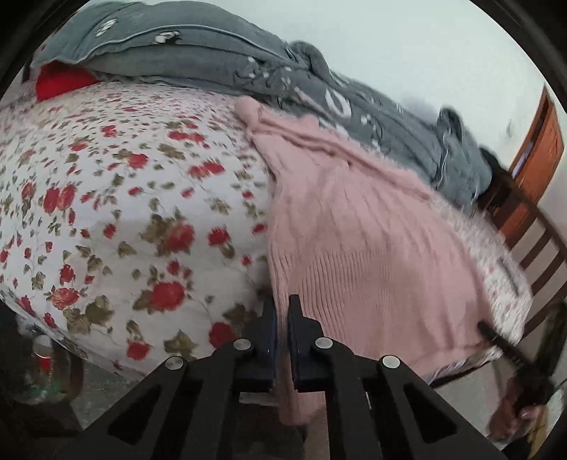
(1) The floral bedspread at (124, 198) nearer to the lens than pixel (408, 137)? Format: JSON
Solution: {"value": true}
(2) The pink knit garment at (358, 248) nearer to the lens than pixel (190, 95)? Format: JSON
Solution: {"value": true}
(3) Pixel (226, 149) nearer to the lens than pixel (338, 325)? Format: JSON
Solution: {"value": false}
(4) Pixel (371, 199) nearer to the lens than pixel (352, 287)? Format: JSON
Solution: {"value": false}
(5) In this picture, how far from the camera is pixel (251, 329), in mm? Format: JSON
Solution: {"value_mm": 85}
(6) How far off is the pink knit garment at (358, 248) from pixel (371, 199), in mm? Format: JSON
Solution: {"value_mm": 89}
